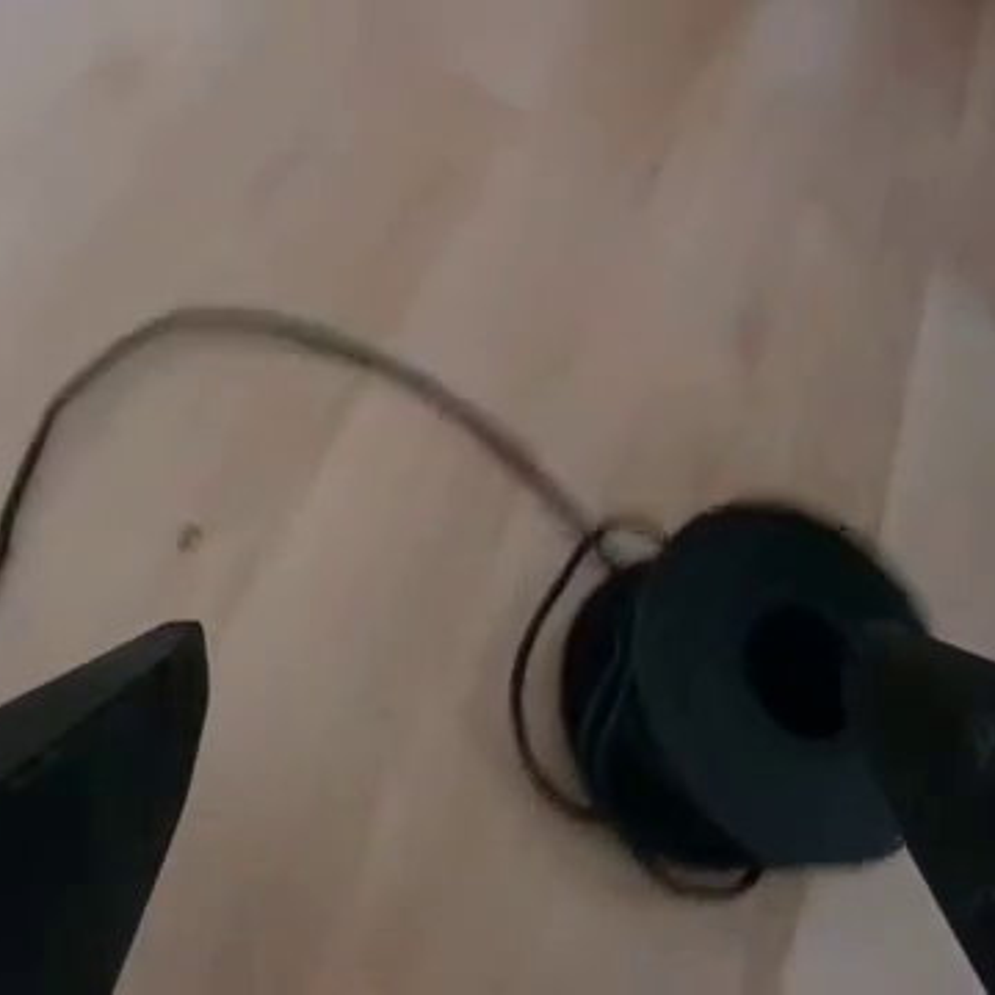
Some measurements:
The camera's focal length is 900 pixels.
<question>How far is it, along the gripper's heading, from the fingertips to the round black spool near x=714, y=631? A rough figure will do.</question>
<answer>The round black spool near x=714, y=631: 5 cm.</answer>
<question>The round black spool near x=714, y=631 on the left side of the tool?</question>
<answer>no</answer>
